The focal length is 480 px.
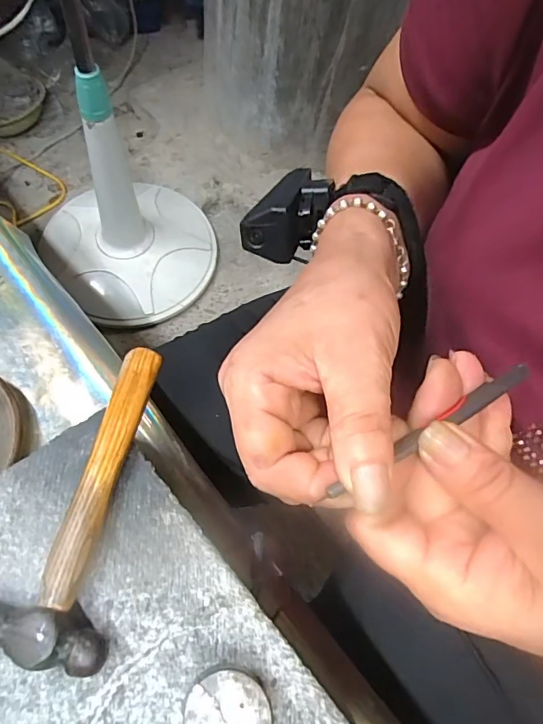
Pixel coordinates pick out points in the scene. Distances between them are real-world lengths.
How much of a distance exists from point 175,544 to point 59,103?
1347 mm

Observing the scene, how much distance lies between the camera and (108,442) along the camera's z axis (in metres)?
0.229

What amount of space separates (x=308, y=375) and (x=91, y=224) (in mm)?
912

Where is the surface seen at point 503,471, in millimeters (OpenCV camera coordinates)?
(80, 39, 177)

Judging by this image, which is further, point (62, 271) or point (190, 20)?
point (190, 20)

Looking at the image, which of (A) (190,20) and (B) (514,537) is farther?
(A) (190,20)

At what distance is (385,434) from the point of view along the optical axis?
16.9 cm

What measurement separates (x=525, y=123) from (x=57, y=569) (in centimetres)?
26.5

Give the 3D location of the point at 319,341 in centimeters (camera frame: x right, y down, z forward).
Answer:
(1.7, -0.8, 18.7)

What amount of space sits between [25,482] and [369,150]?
0.273 metres

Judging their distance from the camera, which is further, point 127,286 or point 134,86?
point 134,86

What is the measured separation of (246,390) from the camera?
0.183m

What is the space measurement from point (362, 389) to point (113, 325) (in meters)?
0.815

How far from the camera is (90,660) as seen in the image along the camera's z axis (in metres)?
0.184

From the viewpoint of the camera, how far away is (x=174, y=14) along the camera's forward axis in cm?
140.4

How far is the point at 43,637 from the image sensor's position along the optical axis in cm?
18.1

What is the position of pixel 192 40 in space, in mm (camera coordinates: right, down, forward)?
(-238, -933, 1398)

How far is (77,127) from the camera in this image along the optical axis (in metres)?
1.176

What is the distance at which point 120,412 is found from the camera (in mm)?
236

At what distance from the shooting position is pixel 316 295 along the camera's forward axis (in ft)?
0.640

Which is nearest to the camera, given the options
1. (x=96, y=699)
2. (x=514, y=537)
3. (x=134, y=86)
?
(x=514, y=537)

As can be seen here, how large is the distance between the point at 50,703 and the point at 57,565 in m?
0.056

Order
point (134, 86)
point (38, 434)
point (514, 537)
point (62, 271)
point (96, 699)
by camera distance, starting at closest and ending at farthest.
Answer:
point (514, 537) → point (96, 699) → point (38, 434) → point (62, 271) → point (134, 86)
